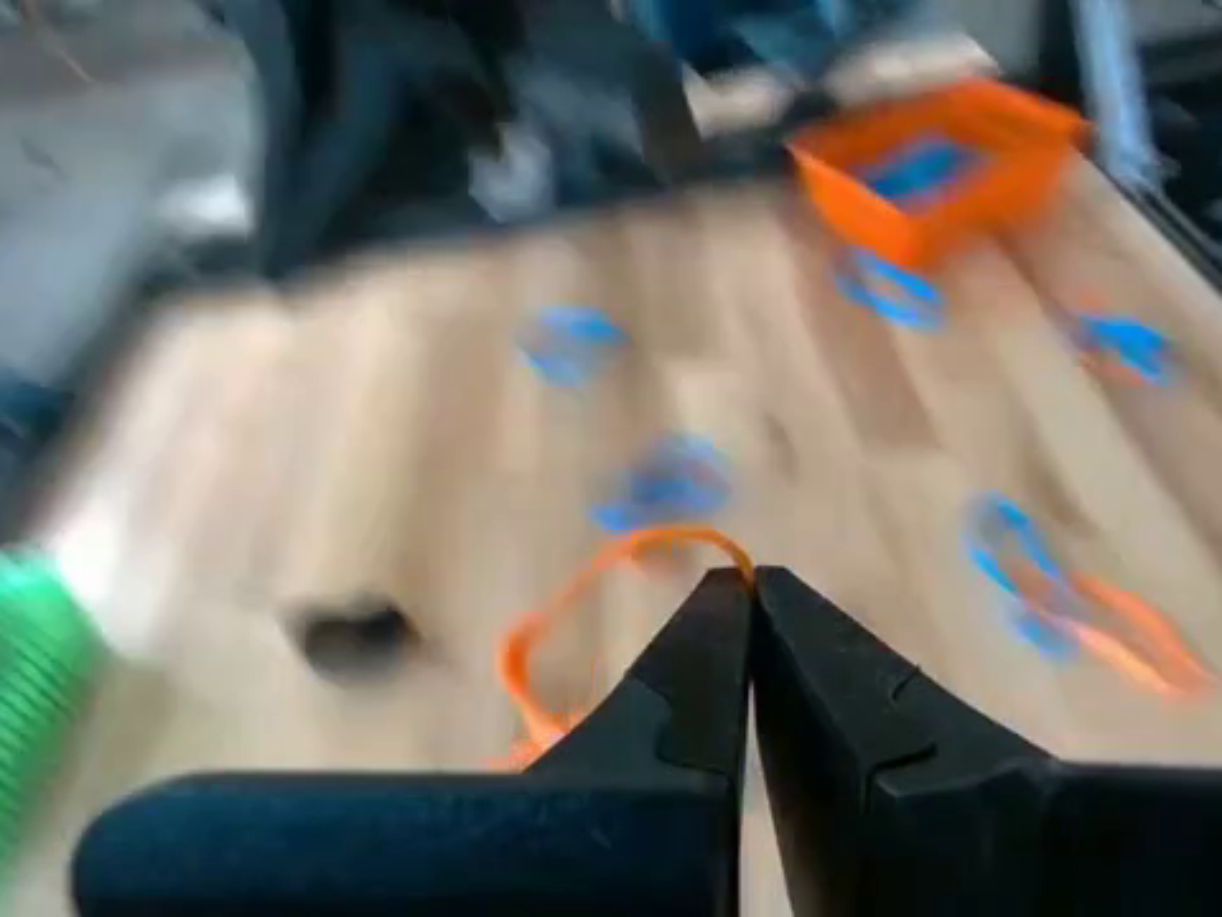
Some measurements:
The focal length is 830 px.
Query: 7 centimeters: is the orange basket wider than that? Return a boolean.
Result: True
